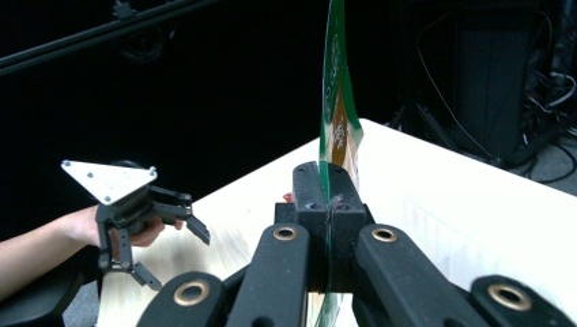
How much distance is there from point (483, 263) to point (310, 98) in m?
1.06

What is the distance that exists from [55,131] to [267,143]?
2.360ft

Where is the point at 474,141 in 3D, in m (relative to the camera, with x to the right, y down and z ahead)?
(0.805, -0.097, 1.272)

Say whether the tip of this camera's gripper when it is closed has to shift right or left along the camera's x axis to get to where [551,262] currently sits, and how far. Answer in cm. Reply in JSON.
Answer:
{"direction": "right", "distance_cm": 26.3}

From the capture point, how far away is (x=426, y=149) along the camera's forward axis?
0.52 meters

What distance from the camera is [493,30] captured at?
40.16 inches

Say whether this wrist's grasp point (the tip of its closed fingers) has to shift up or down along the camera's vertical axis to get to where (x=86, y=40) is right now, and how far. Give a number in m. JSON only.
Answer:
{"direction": "up", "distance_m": 0.365}

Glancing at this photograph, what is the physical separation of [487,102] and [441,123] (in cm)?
21.9

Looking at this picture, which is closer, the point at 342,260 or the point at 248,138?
the point at 342,260

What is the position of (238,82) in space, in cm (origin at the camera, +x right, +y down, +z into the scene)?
(-18.4, -30.2, 110.2)

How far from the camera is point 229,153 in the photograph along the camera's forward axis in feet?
3.89

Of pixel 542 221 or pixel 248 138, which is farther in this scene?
pixel 248 138

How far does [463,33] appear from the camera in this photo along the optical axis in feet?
3.62

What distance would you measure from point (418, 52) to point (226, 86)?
0.84m

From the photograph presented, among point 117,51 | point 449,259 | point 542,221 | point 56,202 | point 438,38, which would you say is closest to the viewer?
point 449,259

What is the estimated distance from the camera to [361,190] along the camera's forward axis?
48.5cm

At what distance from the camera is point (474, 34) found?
107.3 centimetres

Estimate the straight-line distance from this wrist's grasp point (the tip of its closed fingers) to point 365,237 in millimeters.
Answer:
46

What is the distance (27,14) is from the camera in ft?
2.67

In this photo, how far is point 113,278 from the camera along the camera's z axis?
481 millimetres

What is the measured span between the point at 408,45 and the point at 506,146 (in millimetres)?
575

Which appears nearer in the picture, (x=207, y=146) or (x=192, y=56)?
(x=192, y=56)

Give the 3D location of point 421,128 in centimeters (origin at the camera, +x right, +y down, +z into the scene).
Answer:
(64.1, -16.8, 142.3)

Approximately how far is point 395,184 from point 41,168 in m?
1.08

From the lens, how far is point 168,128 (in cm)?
105.8

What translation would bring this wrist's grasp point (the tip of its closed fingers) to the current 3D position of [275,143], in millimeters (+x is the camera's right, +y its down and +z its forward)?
(-62, -90, 1139)

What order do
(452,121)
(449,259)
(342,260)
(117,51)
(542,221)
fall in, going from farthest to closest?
(452,121), (117,51), (542,221), (449,259), (342,260)
